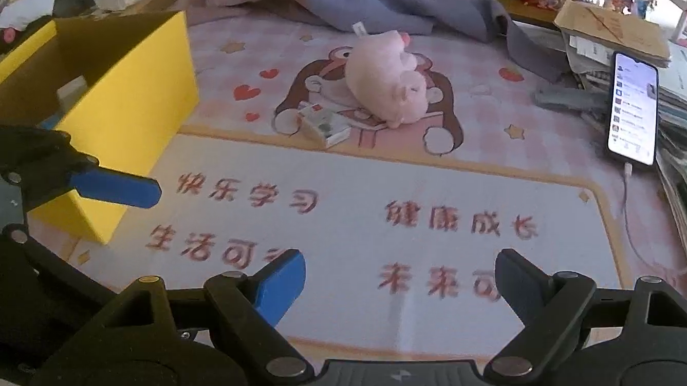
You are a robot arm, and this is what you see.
Which direction, left or right, would the pink plush toy need to go to end up on the other side of the phone as seen by the camera?
a) right
b) left
a)
If the phone were knocked straight sideways toward the farther of the photo's left and right edges, which edge would it head for, left or right?
a) left
b) right
a)
